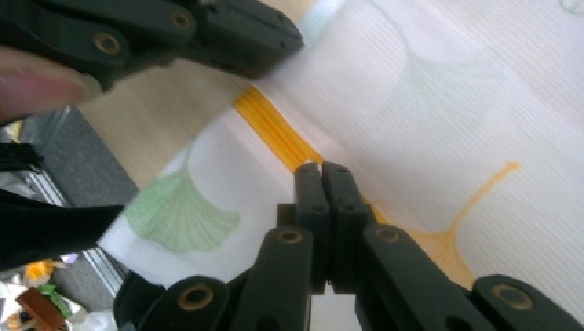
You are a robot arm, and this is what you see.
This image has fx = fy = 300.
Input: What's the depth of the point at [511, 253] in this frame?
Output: Estimated at 11.7 cm.
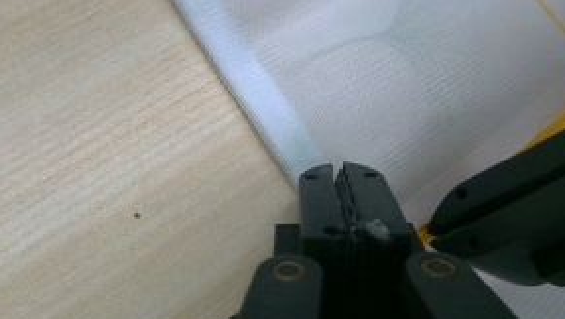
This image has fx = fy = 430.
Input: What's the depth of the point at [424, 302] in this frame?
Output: Estimated at 5.7 cm.
